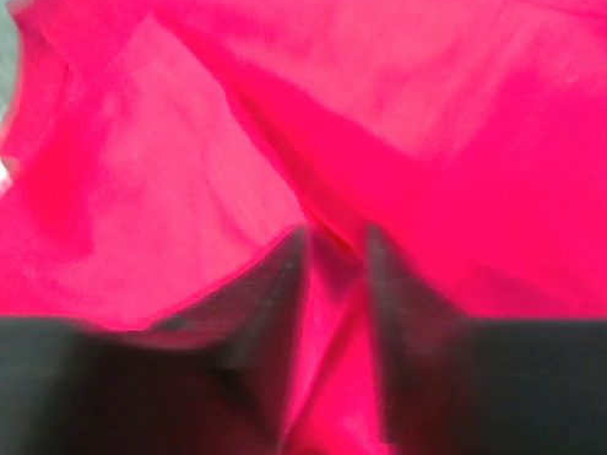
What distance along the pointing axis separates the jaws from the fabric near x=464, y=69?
about 95 mm

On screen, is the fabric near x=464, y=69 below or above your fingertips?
above

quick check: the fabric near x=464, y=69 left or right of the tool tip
right

